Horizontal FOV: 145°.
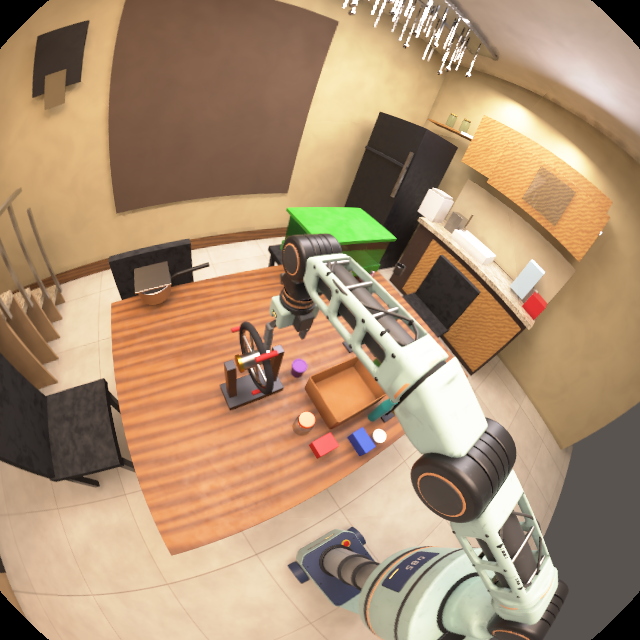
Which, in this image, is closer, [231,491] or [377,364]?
[231,491]

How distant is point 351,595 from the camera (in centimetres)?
73.8

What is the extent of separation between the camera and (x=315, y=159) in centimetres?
239.3

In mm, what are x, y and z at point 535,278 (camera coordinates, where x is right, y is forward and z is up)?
(1951, 1684, 376)

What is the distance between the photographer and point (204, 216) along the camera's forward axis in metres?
2.25

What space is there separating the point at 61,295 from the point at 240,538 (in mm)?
2480

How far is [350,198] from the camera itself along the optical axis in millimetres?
2711

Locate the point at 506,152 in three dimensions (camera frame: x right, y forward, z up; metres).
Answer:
(1.773, 1.559, 1.592)

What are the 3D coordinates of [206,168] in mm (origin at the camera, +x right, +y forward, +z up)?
(-1028, 1846, 1372)

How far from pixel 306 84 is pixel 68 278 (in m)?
3.00

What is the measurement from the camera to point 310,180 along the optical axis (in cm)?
259.2

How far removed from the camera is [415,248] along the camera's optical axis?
2562 mm

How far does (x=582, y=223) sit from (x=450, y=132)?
202.5cm

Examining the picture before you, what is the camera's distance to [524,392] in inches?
94.91

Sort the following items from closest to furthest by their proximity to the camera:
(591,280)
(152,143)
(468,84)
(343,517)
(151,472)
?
(151,472) → (343,517) → (152,143) → (591,280) → (468,84)

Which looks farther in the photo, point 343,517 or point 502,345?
point 502,345

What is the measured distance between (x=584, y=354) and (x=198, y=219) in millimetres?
4438

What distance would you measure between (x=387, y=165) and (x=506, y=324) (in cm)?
191.2

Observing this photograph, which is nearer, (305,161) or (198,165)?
(198,165)

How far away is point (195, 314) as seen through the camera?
1.05m

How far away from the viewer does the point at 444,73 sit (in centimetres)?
189.5

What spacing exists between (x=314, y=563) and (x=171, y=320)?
1.38 meters

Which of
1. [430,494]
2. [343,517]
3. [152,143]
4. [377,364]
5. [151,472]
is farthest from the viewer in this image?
[152,143]
